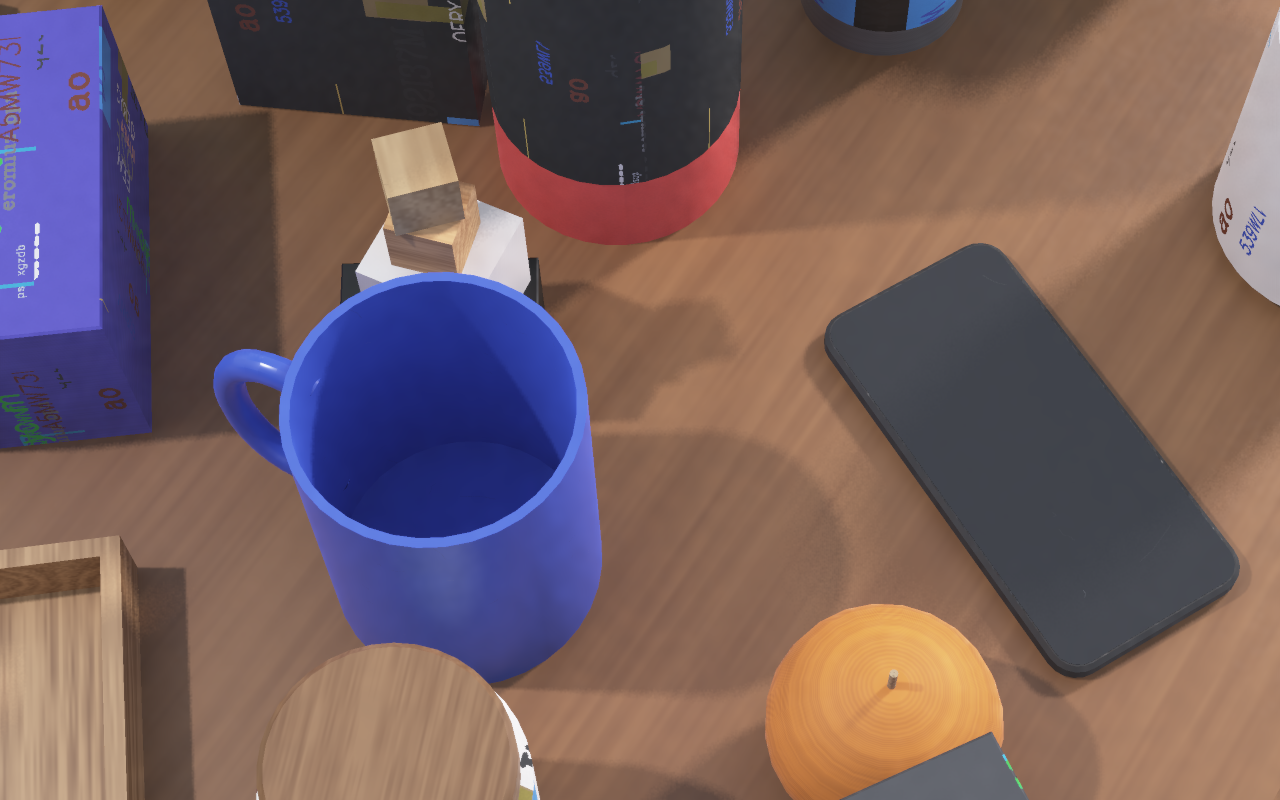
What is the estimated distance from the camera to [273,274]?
83.0cm

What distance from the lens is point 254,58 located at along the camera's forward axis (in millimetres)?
834

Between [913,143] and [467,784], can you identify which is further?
[913,143]

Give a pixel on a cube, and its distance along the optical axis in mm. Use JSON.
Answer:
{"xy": [418, 178], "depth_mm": 702}

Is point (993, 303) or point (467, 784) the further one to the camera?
point (993, 303)

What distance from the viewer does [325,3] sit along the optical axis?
2.620ft

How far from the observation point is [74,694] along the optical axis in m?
0.757

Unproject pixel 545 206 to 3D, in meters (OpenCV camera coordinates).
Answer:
(-0.033, -0.068, 0.824)

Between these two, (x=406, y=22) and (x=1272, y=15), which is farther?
(x=1272, y=15)

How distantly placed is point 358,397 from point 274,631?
89mm

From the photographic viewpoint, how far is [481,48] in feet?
2.766

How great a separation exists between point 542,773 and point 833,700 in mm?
110

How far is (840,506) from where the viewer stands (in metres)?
0.784

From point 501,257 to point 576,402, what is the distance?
71 millimetres

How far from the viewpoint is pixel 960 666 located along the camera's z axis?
0.693 meters

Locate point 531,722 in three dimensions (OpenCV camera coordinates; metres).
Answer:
(-0.035, 0.104, 0.752)

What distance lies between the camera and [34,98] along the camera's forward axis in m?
0.775

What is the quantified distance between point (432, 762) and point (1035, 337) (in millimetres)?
282
